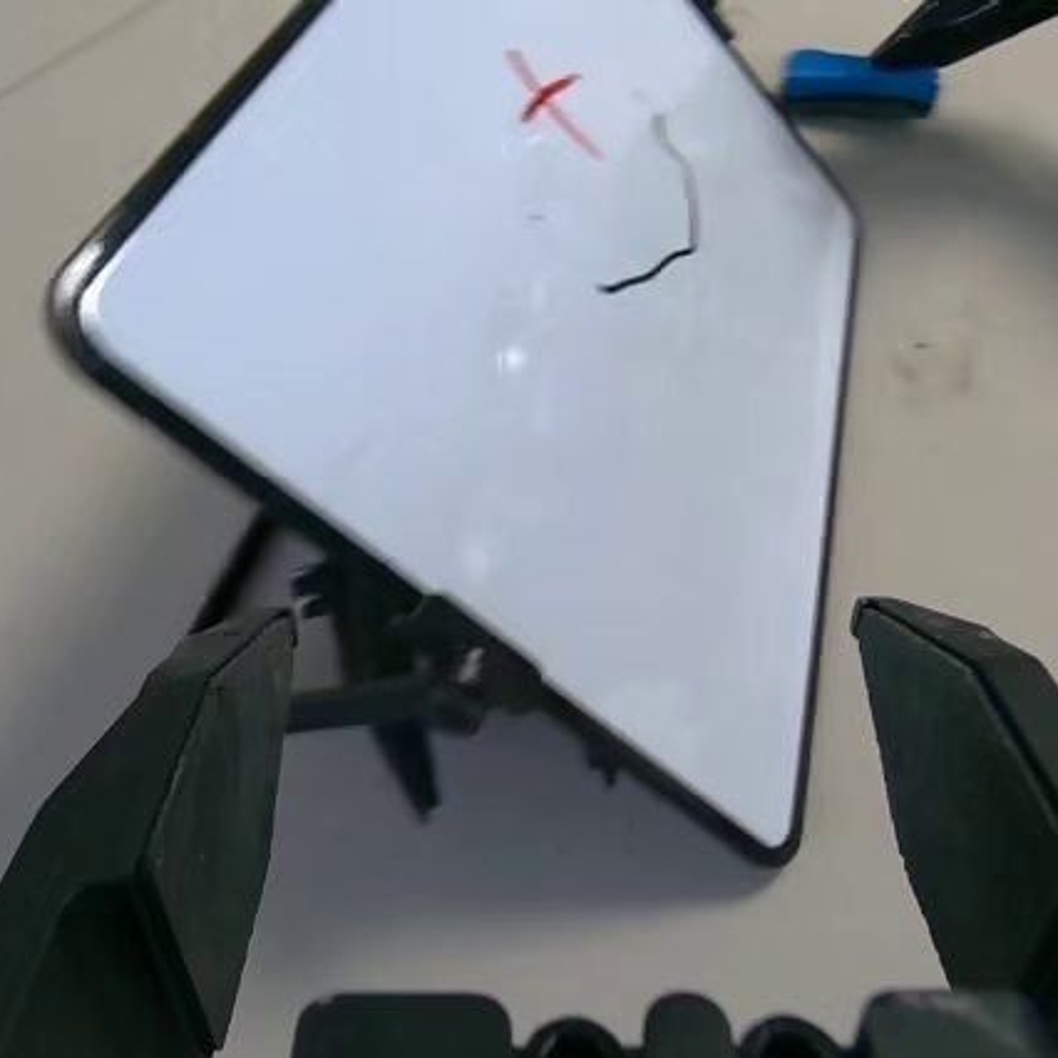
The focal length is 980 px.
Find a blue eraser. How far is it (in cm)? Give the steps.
Location: (825, 85)
Endpoints: (783, 82), (940, 87)
Size in the image = √((940 − 783)² + (87 − 82)²) = 157 px
True size ≈ 6.9 cm
Depth = focal length × true size / size in the image = 980 × 6.9 / 157 = 43.1 cm
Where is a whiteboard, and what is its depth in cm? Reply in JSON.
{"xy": [492, 279], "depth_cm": 24.0}
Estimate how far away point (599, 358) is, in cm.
25.9
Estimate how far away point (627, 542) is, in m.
0.244
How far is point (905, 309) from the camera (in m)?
0.381
